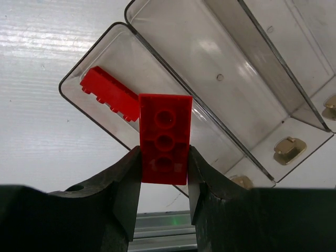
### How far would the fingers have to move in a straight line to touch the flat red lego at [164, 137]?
1.8 cm.

